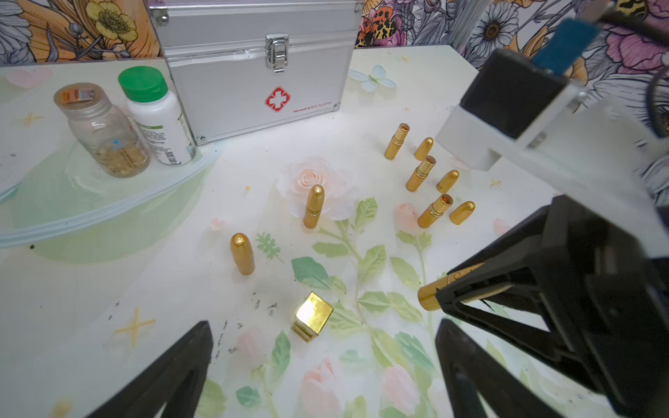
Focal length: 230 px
**Question:** Depth comparison between the spot at 300,99 and the silver first-aid case located at 232,82: which is farther? Tell me briefly.
**Answer:** The spot at 300,99 is the more distant one.

**Question:** Depth comparison between the white bottle located at 159,122 and the spot at 317,312: which is farther? Tell me briefly.
**Answer:** The white bottle located at 159,122 is the more distant one.

**Question:** Depth comparison between the spot at 367,168 and the standing gold lipstick located at 314,211: which is farther? Tell me briefly.
**Answer:** The spot at 367,168 is the more distant one.

**Question:** Depth comparison between the spot at 352,84 and the spot at 461,307: which is farther? Tell me briefly.
**Answer:** The spot at 352,84 is the more distant one.

**Question:** Depth comparison between the spot at 110,377 and the spot at 49,215: which is farther? Tell me briefly.
**Answer:** The spot at 49,215 is the more distant one.

